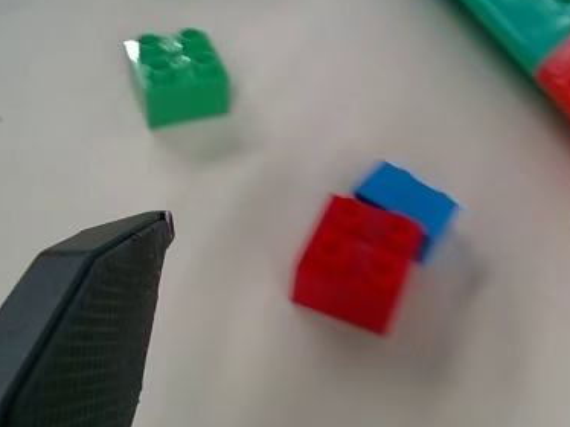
In standard image coordinates, is the x value of the small green studded plastic brick seen at (180, 75) greater than half the image width?
No.
From the camera's view, would pushing the red block seen at (358, 255) on its left side make it slide toward the small green studded plastic brick seen at (180, 75)?
No.
